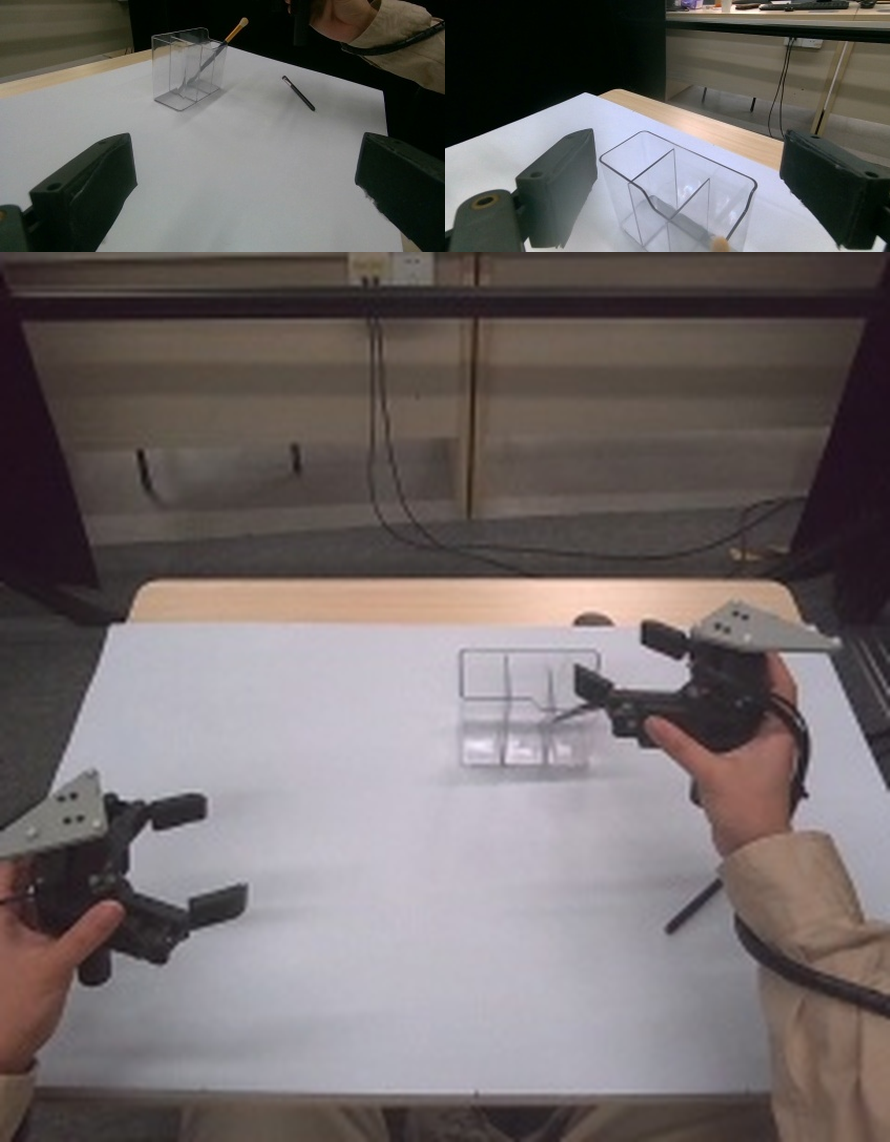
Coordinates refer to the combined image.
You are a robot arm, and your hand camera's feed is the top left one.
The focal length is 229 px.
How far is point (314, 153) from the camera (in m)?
0.32
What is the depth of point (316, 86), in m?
0.53
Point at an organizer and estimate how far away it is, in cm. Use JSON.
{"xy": [185, 68], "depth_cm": 32.3}
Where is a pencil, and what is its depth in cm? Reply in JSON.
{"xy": [298, 94], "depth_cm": 47.0}
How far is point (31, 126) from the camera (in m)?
0.28
